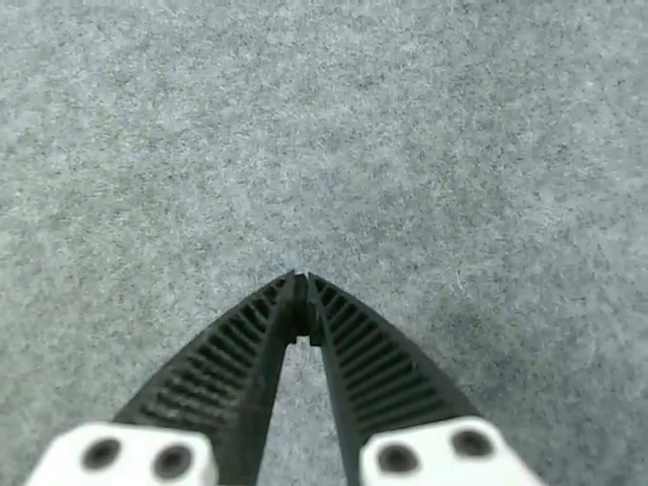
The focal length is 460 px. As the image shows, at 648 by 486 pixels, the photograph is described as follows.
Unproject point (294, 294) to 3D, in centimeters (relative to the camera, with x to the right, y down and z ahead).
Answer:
(-0.7, 1.6, 12.6)

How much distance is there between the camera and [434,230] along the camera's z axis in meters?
0.184

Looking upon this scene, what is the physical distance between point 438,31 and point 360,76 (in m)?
0.042

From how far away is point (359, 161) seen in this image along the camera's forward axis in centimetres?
19.4

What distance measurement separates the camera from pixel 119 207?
7.66 inches

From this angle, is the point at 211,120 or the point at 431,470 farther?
the point at 211,120

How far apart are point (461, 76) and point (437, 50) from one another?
0.65 inches

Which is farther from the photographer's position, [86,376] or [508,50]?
[508,50]

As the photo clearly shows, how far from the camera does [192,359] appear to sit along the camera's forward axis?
3.84 inches

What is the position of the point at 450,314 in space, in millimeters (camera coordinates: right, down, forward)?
(50, 30, 175)

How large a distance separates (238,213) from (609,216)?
0.148m

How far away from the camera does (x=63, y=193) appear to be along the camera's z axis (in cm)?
19.7

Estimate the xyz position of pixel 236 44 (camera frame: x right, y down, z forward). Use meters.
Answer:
(-0.038, -0.088, 0.212)

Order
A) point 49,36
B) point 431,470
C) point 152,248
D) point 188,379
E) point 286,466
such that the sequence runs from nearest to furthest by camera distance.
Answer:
point 431,470 → point 188,379 → point 286,466 → point 152,248 → point 49,36

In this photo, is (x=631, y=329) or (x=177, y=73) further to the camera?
(x=177, y=73)

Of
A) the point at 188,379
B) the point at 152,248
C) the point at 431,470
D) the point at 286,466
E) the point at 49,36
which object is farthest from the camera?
the point at 49,36

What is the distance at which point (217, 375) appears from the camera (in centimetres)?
9.4

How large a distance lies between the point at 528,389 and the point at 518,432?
0.015 meters

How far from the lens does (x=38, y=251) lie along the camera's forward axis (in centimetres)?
19.1

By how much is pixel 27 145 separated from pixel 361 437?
0.652 feet

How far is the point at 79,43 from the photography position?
21.7cm

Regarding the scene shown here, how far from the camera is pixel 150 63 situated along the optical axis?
212 millimetres

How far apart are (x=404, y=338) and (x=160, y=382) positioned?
0.171 ft
